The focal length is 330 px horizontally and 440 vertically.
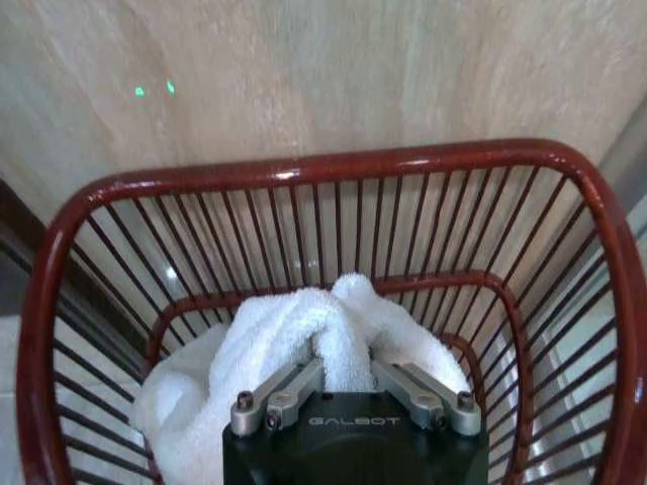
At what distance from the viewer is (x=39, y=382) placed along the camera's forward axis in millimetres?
205

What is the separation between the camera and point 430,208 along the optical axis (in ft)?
1.130

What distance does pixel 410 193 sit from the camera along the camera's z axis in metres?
0.333

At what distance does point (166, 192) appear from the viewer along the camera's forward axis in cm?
29.8

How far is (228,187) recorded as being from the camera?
0.301m

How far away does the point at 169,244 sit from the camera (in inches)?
13.87
